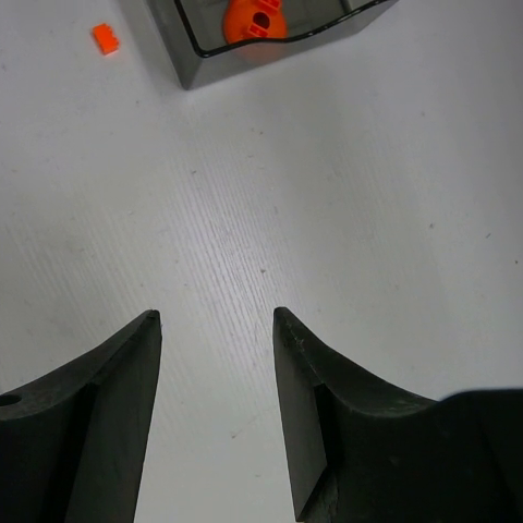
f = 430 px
Give the depth of the grey bin at column 208, row 60 relative to the camera.
(A) 0.25 m
(B) 0.44 m
(C) 0.80 m
(A)
